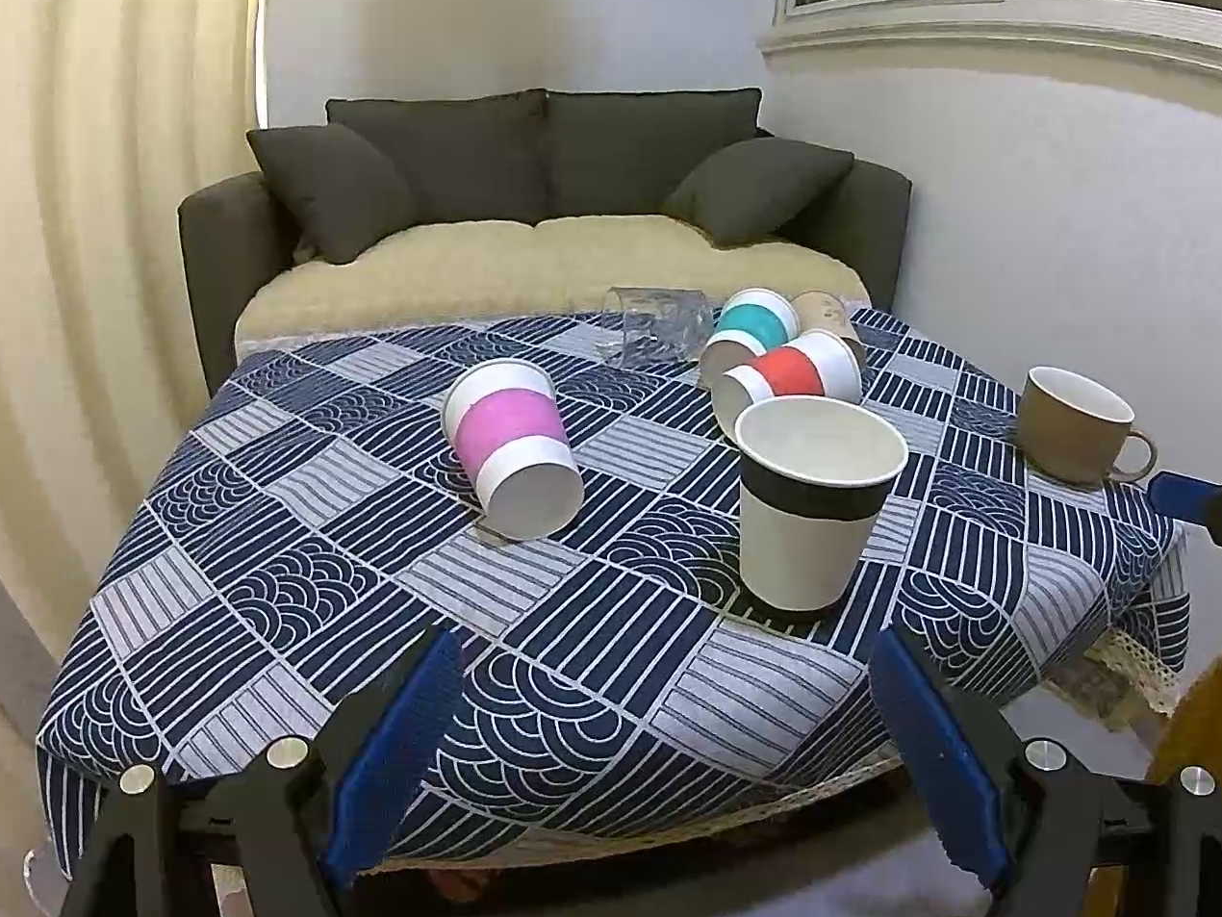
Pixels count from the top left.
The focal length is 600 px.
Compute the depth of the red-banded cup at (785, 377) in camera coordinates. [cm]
39.3 centimeters
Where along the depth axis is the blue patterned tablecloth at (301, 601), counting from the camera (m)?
0.256 meters
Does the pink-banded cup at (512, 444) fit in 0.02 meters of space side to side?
no
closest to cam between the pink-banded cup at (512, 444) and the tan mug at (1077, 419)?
the pink-banded cup
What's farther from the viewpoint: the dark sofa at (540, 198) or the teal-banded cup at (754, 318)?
the dark sofa
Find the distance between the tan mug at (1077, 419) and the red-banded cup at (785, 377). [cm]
22.8 centimeters
